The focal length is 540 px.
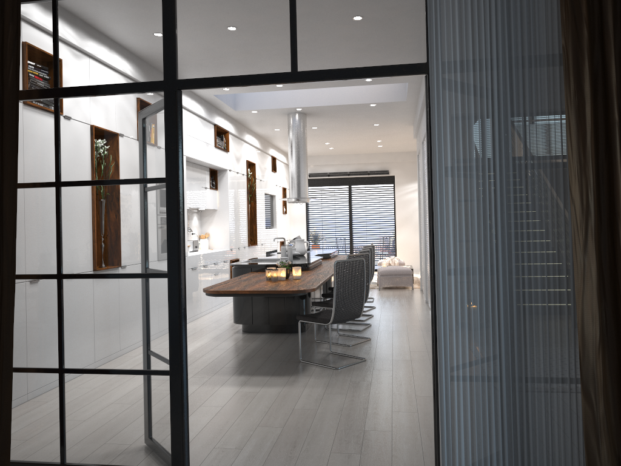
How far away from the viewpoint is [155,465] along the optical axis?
2.90 metres

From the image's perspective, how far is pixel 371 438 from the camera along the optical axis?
11.1 ft

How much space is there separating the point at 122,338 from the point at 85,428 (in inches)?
21.5

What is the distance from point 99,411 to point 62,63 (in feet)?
6.36

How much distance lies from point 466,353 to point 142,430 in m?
1.78

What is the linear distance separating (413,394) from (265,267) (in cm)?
290

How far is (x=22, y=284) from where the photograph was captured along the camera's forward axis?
3.03 meters

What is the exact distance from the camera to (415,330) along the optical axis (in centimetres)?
673

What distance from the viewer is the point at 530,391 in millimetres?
2345

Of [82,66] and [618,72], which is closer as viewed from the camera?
[618,72]

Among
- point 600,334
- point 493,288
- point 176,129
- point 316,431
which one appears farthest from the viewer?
point 316,431

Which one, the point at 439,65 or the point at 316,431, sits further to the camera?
the point at 316,431

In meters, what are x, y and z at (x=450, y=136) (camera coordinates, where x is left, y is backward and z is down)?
(-0.64, -2.44, -0.37)

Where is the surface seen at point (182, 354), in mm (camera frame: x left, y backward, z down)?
(678, -2856, 721)

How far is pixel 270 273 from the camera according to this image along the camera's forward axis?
18.1ft

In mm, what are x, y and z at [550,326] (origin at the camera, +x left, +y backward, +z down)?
(-1049, -2345, 467)

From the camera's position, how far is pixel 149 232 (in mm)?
2916

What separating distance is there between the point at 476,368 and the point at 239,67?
1.90 m

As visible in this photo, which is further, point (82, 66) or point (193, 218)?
point (193, 218)

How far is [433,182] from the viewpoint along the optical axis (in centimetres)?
245

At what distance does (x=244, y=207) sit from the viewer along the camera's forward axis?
10666 millimetres

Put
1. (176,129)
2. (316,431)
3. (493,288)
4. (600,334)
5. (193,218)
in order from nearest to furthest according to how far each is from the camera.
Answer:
(600,334) → (493,288) → (176,129) → (316,431) → (193,218)

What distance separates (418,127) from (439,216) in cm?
764
